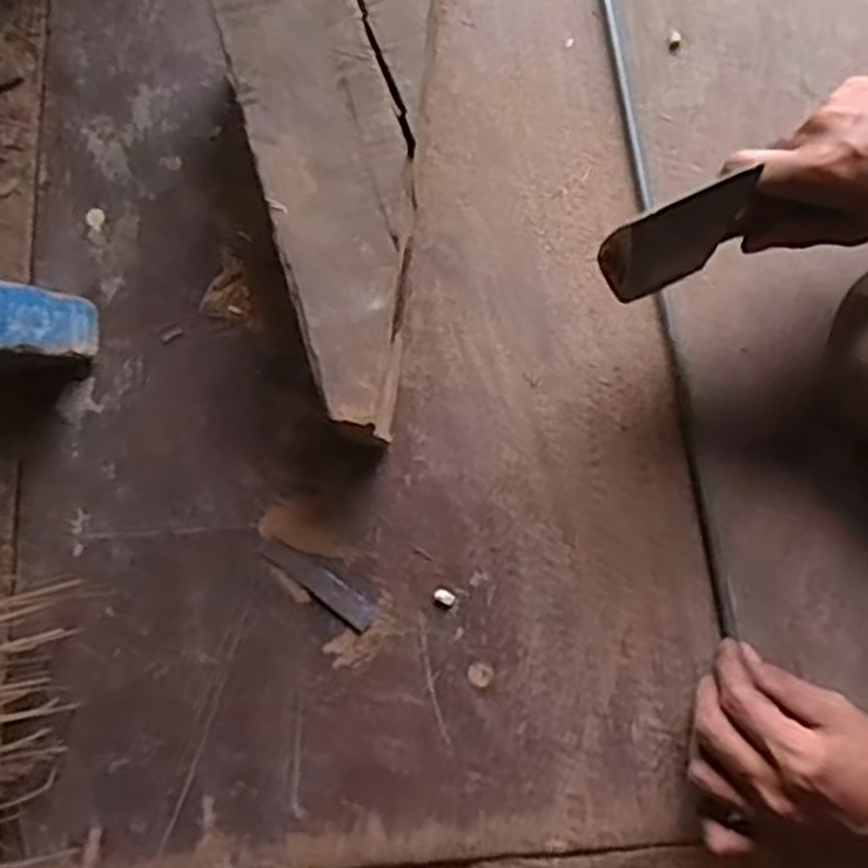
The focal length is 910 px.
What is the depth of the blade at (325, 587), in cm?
49.9
